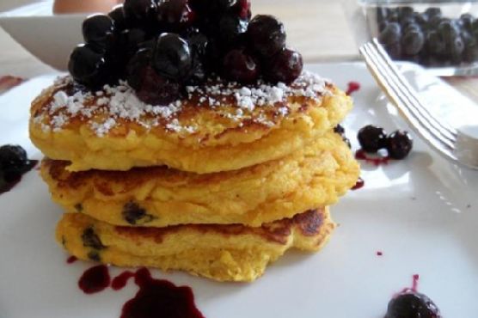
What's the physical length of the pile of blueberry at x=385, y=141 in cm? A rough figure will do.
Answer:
approx. 2 cm
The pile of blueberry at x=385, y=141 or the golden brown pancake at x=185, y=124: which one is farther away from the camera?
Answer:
the pile of blueberry
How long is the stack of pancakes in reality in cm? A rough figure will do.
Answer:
approx. 9 cm
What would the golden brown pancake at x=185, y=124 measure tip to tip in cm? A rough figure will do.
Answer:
approx. 9 cm
